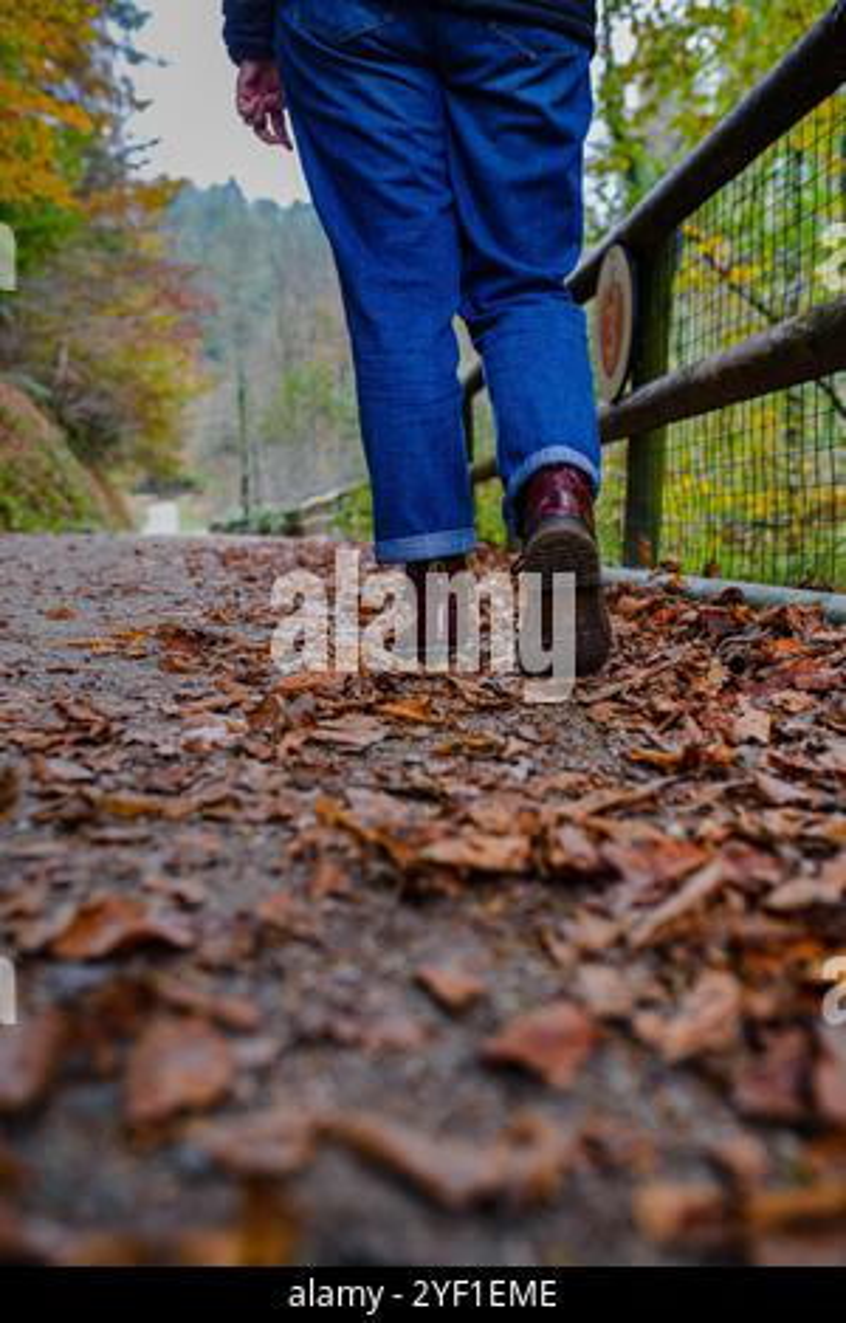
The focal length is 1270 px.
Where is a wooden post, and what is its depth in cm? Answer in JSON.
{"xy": [641, 373], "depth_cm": 314.5}
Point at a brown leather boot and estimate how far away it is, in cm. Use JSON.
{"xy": [568, 554], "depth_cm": 181.0}
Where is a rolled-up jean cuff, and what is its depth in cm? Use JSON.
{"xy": [427, 545], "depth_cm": 194.4}
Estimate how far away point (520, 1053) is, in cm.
105.6
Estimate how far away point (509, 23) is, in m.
1.86
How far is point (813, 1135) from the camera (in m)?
1.00
